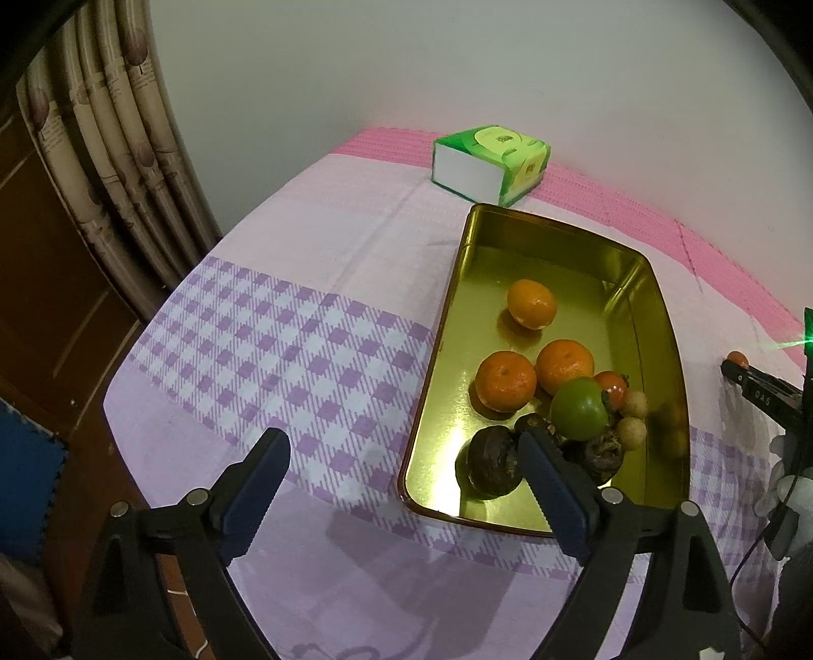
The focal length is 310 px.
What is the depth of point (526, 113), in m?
0.362
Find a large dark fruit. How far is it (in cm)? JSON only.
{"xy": [492, 461], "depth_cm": 15.3}
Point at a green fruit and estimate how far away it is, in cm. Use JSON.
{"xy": [580, 418], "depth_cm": 15.4}
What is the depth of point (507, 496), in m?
0.169
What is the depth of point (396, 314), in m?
0.240
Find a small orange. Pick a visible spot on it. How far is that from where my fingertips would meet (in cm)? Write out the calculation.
Where the fingertips would meet: at (404, 426), depth ≈ 13.1 cm
Small orange: at (506, 379), depth ≈ 17.9 cm
Forward = object depth − fingertip depth = 17.9 − 13.1 = 4.8 cm
Right of the fingertips ≈ 6.1 cm
Down from the fingertips ≈ -1.4 cm
Straight-line distance = √(forward² + right² + down²) = √(4.8² + 6.1² + (-1.4)²) = 7.9 cm
